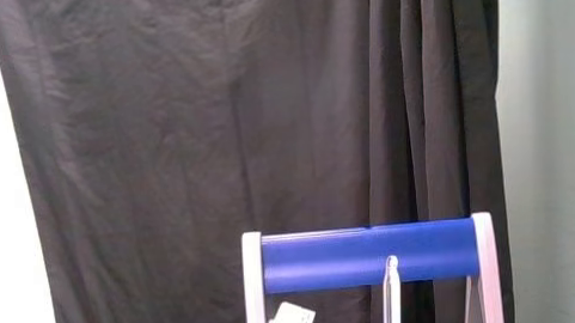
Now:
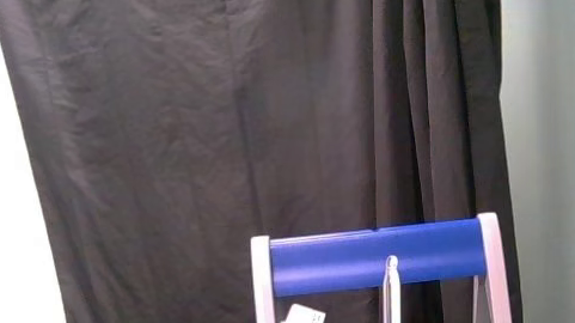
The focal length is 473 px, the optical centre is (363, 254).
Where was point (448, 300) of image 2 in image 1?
[441, 300]
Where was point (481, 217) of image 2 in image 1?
[475, 216]
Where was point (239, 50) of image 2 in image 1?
[235, 44]
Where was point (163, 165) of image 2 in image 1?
[156, 159]
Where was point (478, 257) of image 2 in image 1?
[472, 257]
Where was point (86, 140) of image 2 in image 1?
[78, 132]
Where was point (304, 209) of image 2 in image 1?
[297, 206]
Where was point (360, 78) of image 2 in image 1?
[356, 75]
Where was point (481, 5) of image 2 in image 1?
[479, 4]
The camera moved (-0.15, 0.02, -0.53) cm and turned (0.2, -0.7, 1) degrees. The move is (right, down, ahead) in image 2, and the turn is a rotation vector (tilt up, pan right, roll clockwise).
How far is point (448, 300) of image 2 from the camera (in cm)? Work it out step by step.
In image 1: (441, 300)
Lens distortion: small
With the camera's turn undone = (441, 300) rotated by (-0.2, 0.7, -1) degrees = (448, 300)
Shift in x = 448 - 448 = 0 px, too small to triangulate
Estimated depth ~ 94.9 cm
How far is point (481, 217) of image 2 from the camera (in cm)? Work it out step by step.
In image 1: (475, 216)
Lens distortion: small
With the camera's turn undone = (475, 216) rotated by (-0.2, 0.7, -1) degrees = (480, 216)
Shift in x = 480 - 481 = -1 px, too small to triangulate
Estimated depth ~ 57.1 cm
